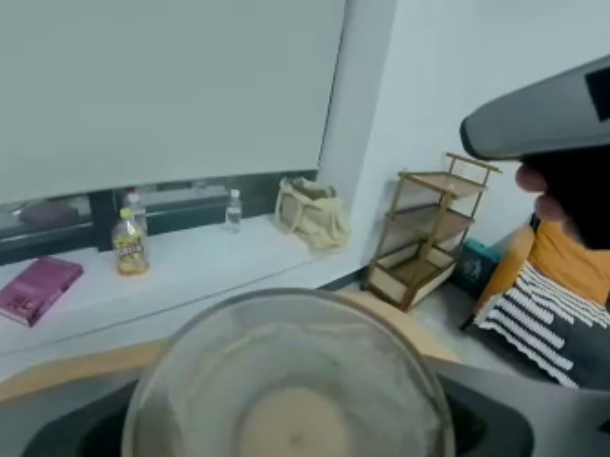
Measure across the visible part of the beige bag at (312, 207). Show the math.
Real span ≈ 28.0 cm
Edge pixels: (312, 182), (312, 248)
Apparent span = 248 - 182 = 66 px
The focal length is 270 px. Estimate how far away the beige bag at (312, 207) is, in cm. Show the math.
Distance from the camera = focal length × real span / apparent span = 270 × 28.0 / 66 = 114.5 cm
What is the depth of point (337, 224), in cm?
106.6
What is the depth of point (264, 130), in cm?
97.4
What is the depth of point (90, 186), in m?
0.681
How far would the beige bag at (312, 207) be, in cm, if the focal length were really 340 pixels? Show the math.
Distance from the camera = focal length × real span / apparent span = 340 × 28.0 / 66 = 144.2 cm
